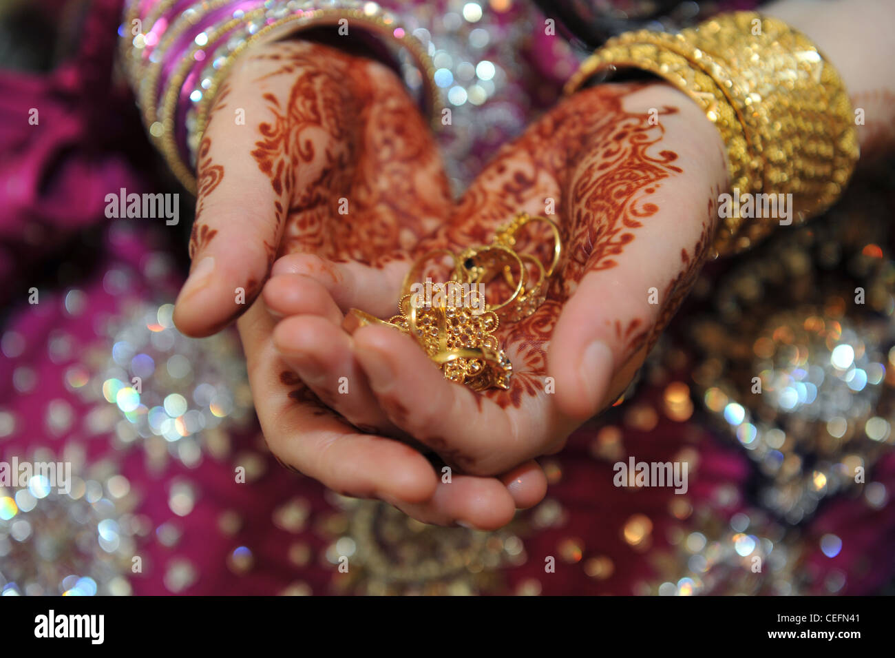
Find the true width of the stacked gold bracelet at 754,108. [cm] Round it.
approx. 6 cm
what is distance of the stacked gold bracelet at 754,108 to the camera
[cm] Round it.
approx. 20 cm
